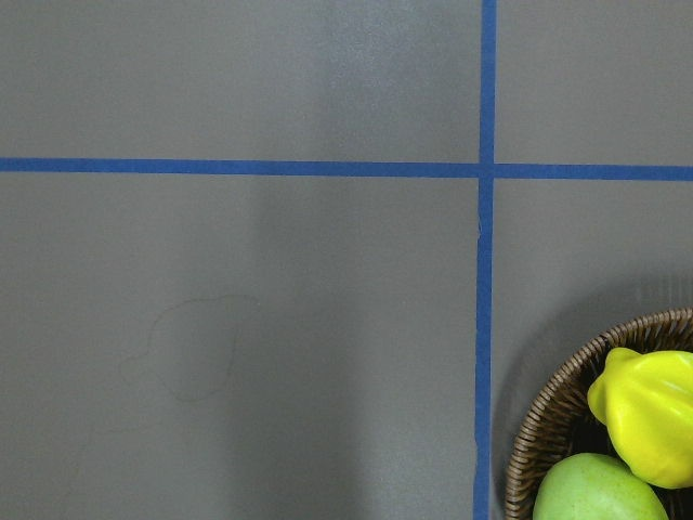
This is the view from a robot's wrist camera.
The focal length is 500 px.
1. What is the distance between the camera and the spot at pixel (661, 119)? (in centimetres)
~33.8 centimetres
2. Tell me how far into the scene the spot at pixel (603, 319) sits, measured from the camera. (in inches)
~13.2 inches
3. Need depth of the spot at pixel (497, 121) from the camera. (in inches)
~13.5 inches
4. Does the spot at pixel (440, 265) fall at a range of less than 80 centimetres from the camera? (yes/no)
yes
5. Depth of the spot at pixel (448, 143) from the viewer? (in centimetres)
~34.5 centimetres
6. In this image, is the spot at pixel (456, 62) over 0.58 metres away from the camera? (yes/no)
no
